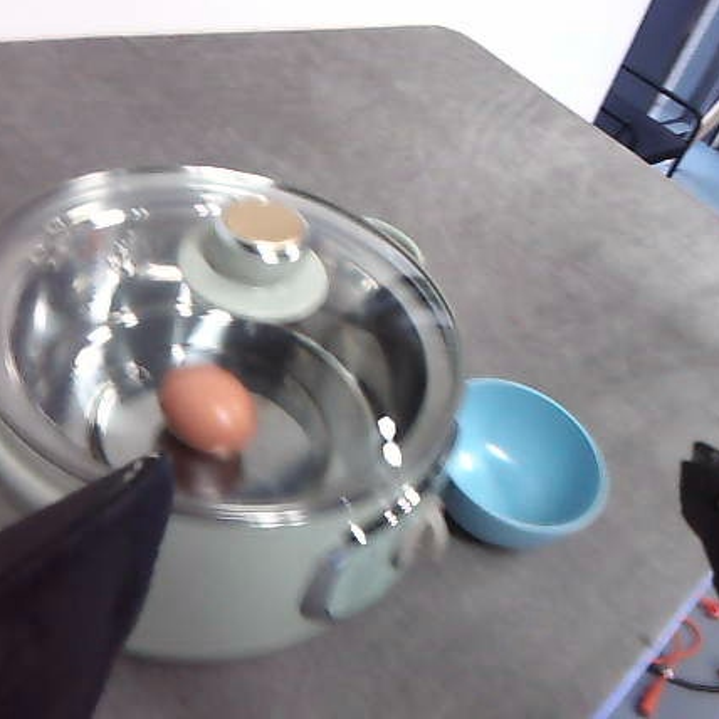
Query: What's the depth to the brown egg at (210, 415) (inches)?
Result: 15.7 inches.
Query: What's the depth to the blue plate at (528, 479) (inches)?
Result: 20.7 inches.
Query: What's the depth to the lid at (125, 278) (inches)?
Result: 16.7 inches.
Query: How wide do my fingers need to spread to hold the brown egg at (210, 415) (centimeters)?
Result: 5.4 centimeters.
